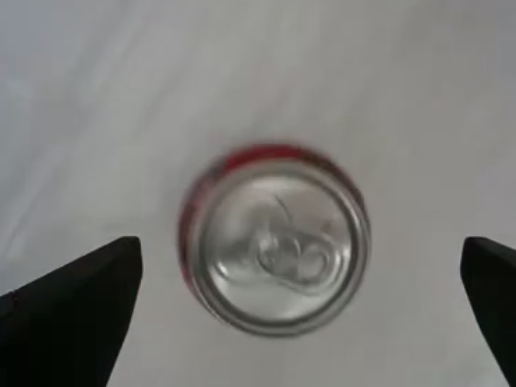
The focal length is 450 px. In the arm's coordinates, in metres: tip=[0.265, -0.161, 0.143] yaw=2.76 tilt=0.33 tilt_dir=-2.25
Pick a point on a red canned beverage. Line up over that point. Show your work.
Red canned beverage: pixel (274, 245)
Going straight down, the gripper lands at: (249, 202)
Error right in the picture: about 0.014 m
Error up in the picture: about -0.026 m
Picture right, in the arm's axes = (cos(yaw), sin(yaw)) = (cos(2.76), sin(2.76)) = (-0.928, 0.372)
Picture up, in the arm's axes = (-sin(yaw), cos(yaw)) = (-0.372, -0.928)
Move = error right * picture right + error up * picture up = 0.014 * (-0.928, 0.372) + (-0.026) * (-0.372, -0.928) = (-0.003, 0.029) m
Goal = tip + move = (0.265, -0.161) + (-0.003, 0.029) = (0.262, -0.132) m
Length of the move = sqrt((-0.003)^2 + 0.029^2) = 0.029 m
Lined up before moving (within 0.02 m)? 0.029 >= 0.02, so no
